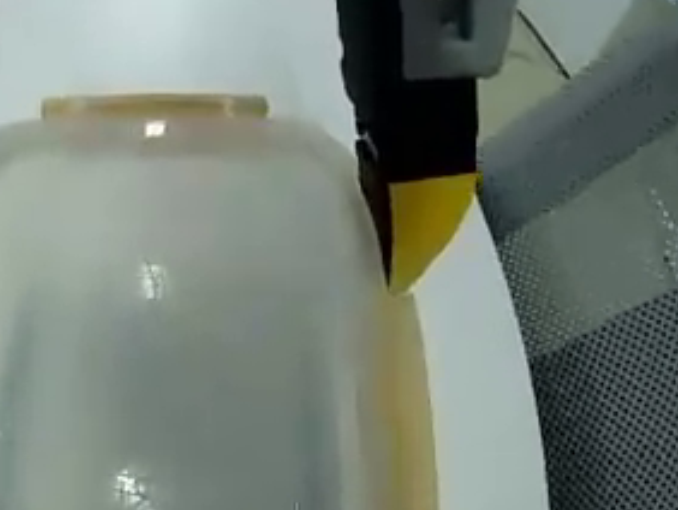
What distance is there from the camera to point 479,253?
23.8cm

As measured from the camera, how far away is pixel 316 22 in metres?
0.310

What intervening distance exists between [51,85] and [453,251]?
0.209 meters

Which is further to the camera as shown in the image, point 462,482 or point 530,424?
point 530,424

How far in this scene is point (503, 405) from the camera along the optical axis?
199 millimetres

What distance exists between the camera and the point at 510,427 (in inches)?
7.67

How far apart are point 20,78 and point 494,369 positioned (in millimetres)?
266

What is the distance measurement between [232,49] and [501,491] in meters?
0.252

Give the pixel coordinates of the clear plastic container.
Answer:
(140, 499)

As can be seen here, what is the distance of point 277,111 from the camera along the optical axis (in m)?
0.248

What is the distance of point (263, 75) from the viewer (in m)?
0.262

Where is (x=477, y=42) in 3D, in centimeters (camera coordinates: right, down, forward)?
(3.0, -4.3, 9.4)

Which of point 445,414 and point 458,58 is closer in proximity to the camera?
point 458,58

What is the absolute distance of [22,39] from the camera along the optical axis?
240 mm

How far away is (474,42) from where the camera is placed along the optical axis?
0.307ft

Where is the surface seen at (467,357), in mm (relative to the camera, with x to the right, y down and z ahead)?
(54, 38, 205)

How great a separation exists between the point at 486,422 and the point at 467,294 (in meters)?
0.055
